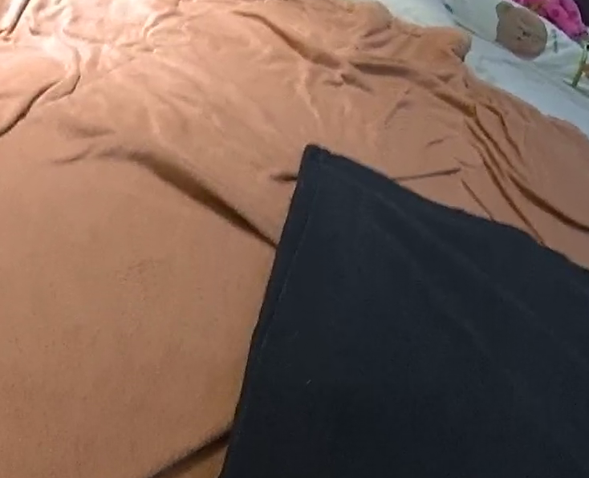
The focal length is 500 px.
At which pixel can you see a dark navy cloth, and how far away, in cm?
(469, 396), 24.8 cm

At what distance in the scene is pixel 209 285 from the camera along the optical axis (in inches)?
10.28

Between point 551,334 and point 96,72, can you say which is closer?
point 551,334

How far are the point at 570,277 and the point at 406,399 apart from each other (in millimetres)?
268

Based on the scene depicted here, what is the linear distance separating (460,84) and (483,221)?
345mm

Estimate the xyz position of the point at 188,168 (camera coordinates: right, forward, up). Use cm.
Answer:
(-7.0, 32.9, 4.9)

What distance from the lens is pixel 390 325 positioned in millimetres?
272

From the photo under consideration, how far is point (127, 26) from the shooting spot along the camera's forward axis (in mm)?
551

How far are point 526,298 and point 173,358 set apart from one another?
0.267 metres

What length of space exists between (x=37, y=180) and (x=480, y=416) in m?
0.302

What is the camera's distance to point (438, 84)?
25.58 inches

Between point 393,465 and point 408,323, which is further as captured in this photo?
point 408,323

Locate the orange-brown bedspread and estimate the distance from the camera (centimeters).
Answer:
(37, 331), 20.4 centimeters

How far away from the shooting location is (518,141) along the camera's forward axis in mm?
629

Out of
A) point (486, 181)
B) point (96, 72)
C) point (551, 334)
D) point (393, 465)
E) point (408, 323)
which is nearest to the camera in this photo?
point (393, 465)

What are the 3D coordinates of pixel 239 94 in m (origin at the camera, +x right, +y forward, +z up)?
(-0.053, 0.478, 0.147)

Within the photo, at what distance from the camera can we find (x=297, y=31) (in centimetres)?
65.0

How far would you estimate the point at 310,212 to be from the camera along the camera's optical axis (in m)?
0.336

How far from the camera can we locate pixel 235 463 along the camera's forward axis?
0.178m
